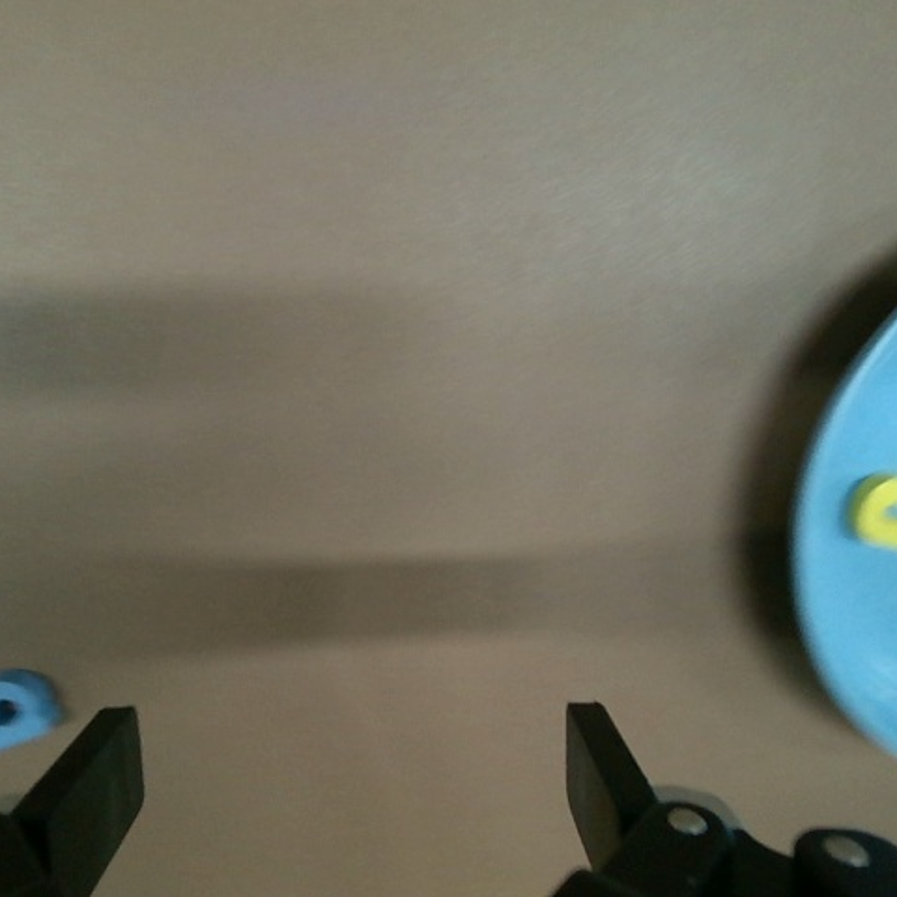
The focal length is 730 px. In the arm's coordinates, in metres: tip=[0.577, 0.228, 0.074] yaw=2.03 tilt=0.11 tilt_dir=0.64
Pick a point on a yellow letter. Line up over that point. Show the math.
Yellow letter: at (871, 512)
Where the gripper would land: (362, 577)
Gap right in the picture ≈ 0.165 m
Gap up in the picture ≈ 0.022 m
Picture right, in the arm's axes = (cos(yaw), sin(yaw)) = (cos(2.03), sin(2.03)) = (-0.443, 0.896)
Picture up, in the arm's axes = (-sin(yaw), cos(yaw)) = (-0.896, -0.443)
Move = gap right × picture right + gap up × picture up = 0.165 × (-0.443, 0.896) + 0.022 × (-0.896, -0.443) = (-0.093, 0.138) m
New position = tip + move = (0.577, 0.228) + (-0.093, 0.138) = (0.484, 0.366) m
Distance to move = √((-0.093)² + 0.138²) = 0.166 m
Lined up to begin with (within 0.02 m)? 0.166 ≥ 0.02, so no
